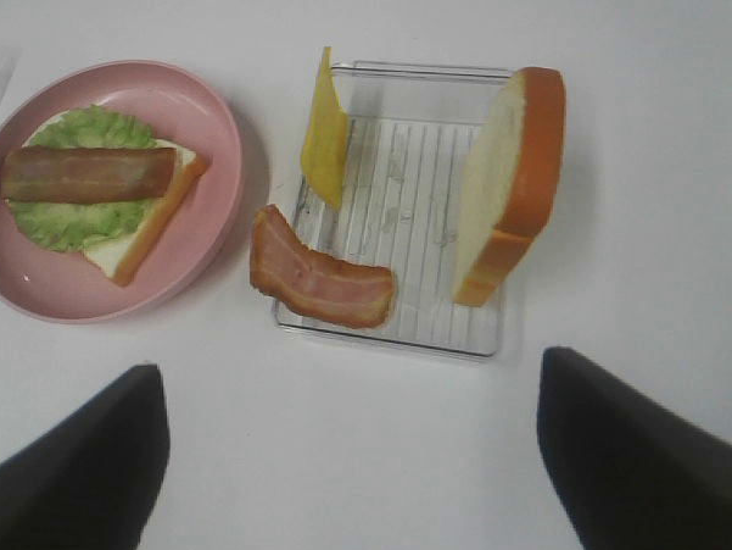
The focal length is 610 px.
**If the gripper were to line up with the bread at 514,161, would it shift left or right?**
right

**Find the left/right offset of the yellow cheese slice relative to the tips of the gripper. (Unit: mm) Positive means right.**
-6

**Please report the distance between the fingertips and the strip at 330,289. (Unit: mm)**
269

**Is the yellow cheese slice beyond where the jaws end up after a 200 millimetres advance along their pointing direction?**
Yes

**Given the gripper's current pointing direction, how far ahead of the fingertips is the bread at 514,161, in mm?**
183

